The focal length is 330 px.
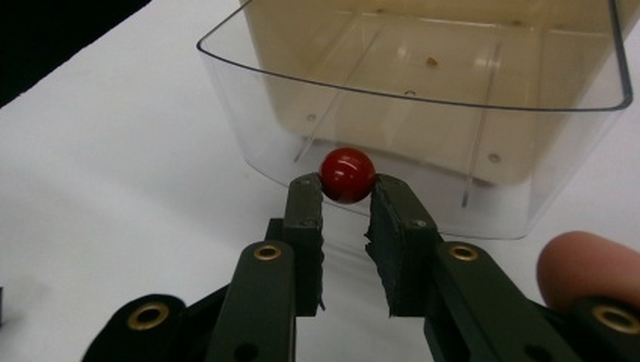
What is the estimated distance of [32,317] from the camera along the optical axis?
0.152 metres

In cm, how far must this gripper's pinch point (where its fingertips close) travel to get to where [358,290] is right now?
4.8

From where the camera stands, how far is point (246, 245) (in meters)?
0.160

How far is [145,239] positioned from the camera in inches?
6.69

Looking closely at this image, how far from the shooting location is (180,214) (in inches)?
6.94

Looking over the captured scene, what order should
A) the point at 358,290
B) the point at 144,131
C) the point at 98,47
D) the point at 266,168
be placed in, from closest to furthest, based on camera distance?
the point at 358,290 < the point at 266,168 < the point at 144,131 < the point at 98,47

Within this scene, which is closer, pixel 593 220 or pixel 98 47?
pixel 593 220

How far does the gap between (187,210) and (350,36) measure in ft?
0.594

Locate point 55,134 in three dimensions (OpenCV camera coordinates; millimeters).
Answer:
(-188, -34, 232)

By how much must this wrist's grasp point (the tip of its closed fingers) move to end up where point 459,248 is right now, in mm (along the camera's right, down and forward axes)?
(21, 6, -43)

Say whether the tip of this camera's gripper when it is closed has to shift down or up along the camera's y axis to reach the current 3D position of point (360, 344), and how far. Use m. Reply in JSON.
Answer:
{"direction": "down", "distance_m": 0.056}

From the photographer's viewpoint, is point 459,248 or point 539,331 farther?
point 459,248

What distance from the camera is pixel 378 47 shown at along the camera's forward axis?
244 mm

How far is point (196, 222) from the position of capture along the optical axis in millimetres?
172

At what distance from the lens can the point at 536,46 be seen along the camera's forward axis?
0.728 ft

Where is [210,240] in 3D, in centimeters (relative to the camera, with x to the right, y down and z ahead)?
(-5.4, 2.9, 16.4)

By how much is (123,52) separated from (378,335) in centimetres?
31.2

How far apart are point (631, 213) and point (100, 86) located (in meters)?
0.349

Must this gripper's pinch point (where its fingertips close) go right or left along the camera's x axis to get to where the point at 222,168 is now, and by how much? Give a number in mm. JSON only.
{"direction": "left", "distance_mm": 65}

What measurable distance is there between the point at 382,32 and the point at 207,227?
0.197 meters

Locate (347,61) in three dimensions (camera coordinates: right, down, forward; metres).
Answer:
(0.021, -0.089, 0.240)

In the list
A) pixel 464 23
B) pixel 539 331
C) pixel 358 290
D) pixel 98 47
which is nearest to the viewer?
pixel 539 331

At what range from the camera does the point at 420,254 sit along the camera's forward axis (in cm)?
7.2

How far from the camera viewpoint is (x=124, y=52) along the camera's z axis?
0.954ft

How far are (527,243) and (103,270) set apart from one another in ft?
0.658

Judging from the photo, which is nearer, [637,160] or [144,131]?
[637,160]
